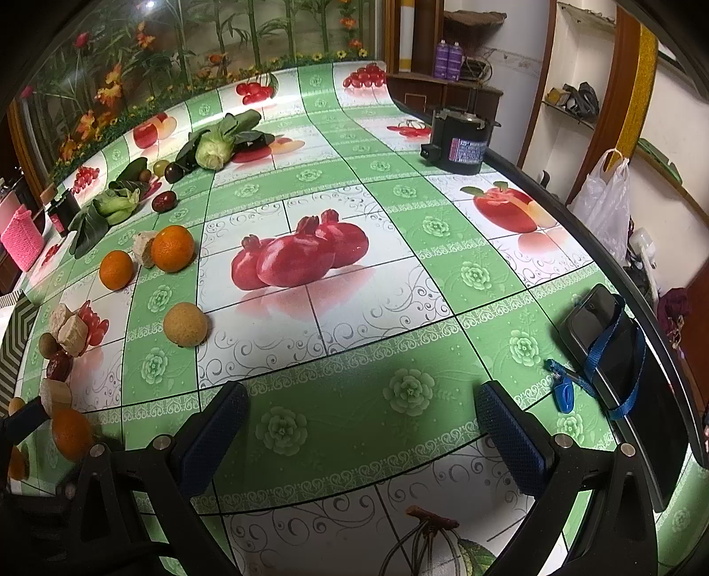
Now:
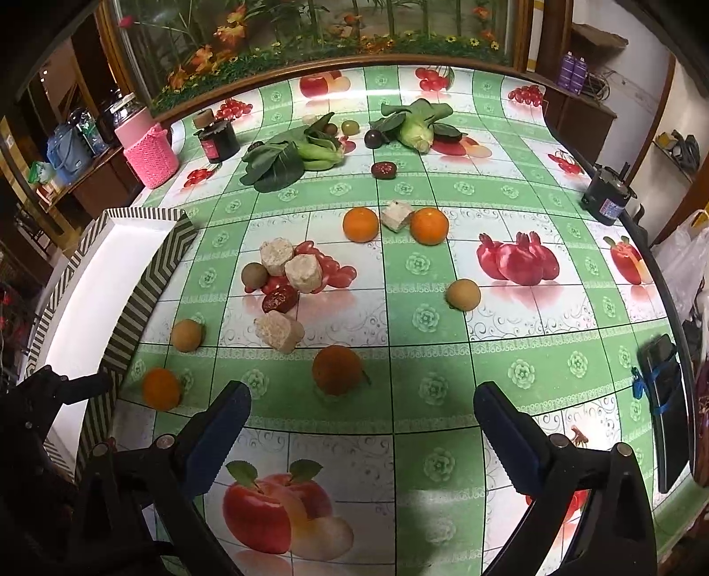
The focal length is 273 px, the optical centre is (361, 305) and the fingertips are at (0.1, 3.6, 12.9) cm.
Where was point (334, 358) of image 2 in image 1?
[57, 425]
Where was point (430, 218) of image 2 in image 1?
[161, 239]
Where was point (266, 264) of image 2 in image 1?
[52, 332]
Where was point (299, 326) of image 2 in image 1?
[68, 392]
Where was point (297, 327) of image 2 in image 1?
[64, 394]
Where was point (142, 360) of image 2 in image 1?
out of view
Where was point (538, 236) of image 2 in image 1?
[336, 213]
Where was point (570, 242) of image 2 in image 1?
[395, 205]
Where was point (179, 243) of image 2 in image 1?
[22, 323]
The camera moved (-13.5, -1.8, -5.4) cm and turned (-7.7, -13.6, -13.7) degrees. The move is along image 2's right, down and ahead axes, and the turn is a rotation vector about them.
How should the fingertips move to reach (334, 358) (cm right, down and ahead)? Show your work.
Same point in image 1: (57, 425)
Lens distortion: too large to triangulate
Depth by eye ≈ 16.0 cm
Right of the camera = (x - centre x) * depth / focal length = (334 - 361) * 16.0 / 273 = -1.6 cm
Down from the camera = (y - centre y) * depth / focal length = (358 - 305) * 16.0 / 273 = 3.1 cm
From the fingertips = (right, down, depth) - fingertips = (-1.6, 3.1, 16.0) - (0.1, 3.6, 12.9) = (-1.7, -0.5, 3.1) cm
Between the fingers? no
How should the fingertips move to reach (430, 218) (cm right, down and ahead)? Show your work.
Same point in image 1: (161, 239)
Lens distortion: too large to triangulate
Depth by eye ≈ 20.9 cm
Right of the camera ≈ 5.6 cm
Down from the camera ≈ -7.1 cm
From the fingertips = (right, down, depth) - fingertips = (5.6, -7.1, 20.9) - (0.1, 3.6, 12.9) = (5.5, -10.7, 8.0) cm
Between the fingers? no
